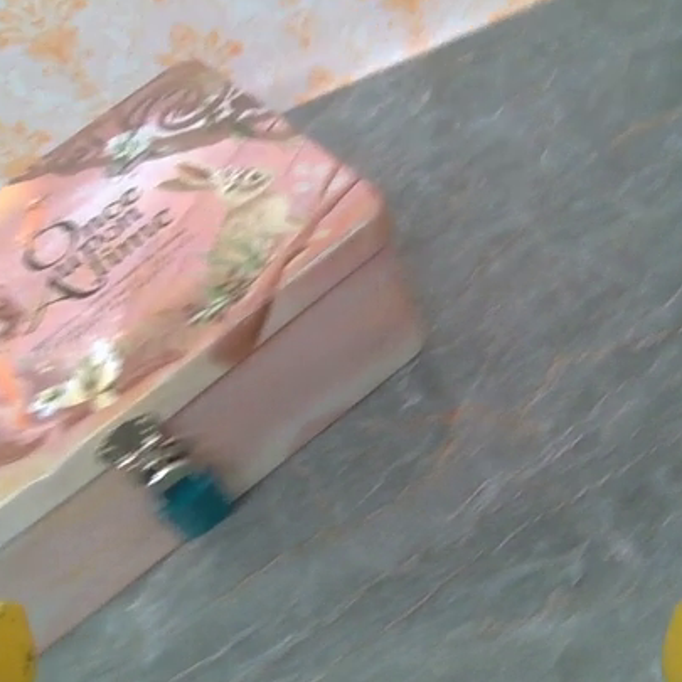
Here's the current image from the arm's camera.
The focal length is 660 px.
Which way in the image, up or down, should the robot move the pink box at (103, 356) to put it at the padlock at (196, 499)?
Answer: down
Quick one: left or right to line the gripper up with the clasp at (142, 443)?
Answer: left
Which sideways direction should the gripper take to line up with the padlock at (196, 499)?
Answer: left
Relative to the pink box at (103, 356), is the gripper on the right or the left in this photo?
Answer: right
